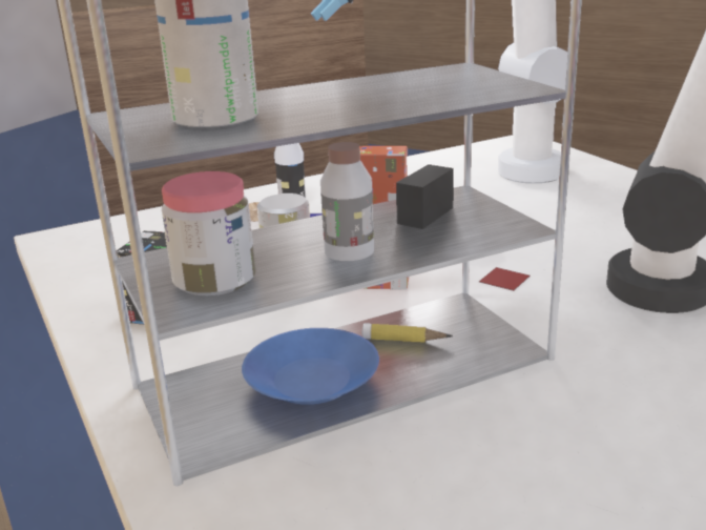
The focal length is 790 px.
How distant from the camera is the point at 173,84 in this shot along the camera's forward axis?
0.66 m

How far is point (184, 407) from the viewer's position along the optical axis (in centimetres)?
81.1

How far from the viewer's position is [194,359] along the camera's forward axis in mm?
908

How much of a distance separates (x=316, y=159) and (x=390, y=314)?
158.8 cm

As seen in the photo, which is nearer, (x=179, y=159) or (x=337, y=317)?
(x=179, y=159)

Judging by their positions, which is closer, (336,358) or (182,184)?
(182,184)

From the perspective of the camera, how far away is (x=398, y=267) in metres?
0.75

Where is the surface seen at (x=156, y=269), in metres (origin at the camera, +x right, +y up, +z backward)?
(-0.189, -0.005, -0.769)

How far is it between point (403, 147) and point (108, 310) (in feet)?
1.41

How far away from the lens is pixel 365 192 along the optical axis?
2.447 feet

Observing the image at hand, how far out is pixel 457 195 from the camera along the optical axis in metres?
0.92

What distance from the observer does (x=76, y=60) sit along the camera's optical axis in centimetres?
71.0

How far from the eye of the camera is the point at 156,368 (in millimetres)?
660

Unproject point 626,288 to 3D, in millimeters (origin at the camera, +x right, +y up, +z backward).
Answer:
(339, -29, -966)

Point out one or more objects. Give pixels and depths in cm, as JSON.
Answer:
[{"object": "jar", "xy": [208, 232], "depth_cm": 68.2}, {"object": "bottle", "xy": [347, 204], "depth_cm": 74.2}, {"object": "marker", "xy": [401, 332], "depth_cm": 90.0}, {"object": "tile", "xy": [504, 279], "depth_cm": 105.1}]

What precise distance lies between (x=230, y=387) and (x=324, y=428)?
5.04 inches

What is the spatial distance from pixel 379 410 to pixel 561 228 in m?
0.26
